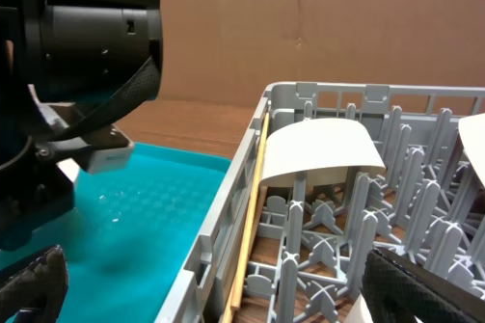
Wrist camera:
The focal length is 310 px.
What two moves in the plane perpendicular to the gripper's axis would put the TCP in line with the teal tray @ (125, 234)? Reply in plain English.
In gripper coordinates, pointing the fingers straight at the teal tray @ (125, 234) calls for a shift of 10.0 cm left and 16.1 cm down.

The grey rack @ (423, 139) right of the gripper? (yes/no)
Yes.

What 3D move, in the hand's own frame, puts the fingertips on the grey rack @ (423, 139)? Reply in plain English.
The TCP reaches the grey rack @ (423, 139) after a tool-frame translation of 28.3 cm right, 9.3 cm down and 32.0 cm forward.

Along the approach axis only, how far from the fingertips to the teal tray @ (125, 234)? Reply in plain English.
Measured along the approach axis, the fingertips are short of the teal tray by 20.4 cm.

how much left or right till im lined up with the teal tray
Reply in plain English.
Taken left-right from the claw, the teal tray is located 10.0 cm left.

